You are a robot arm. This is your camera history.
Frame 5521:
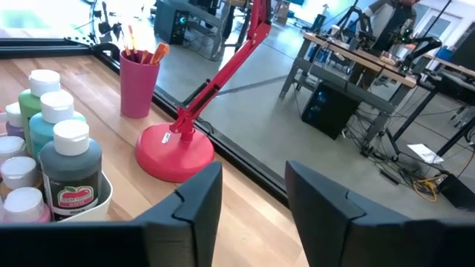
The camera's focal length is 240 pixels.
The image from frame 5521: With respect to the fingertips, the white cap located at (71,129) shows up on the left side of the frame.
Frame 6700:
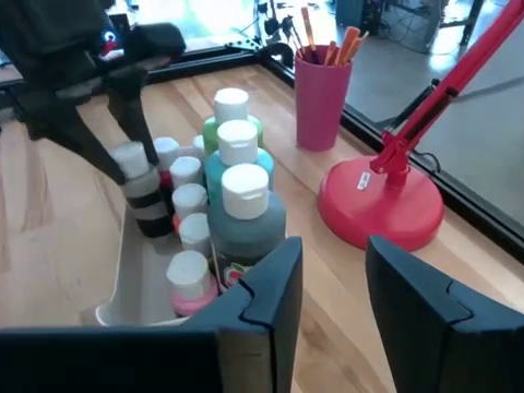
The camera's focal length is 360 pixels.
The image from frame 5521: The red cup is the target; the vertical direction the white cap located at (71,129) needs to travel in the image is up.
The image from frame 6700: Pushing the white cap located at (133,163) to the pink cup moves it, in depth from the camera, farther
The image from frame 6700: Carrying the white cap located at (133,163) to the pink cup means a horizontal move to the right in the frame.
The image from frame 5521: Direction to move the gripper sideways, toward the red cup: left.
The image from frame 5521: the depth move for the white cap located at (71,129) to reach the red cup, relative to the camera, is farther
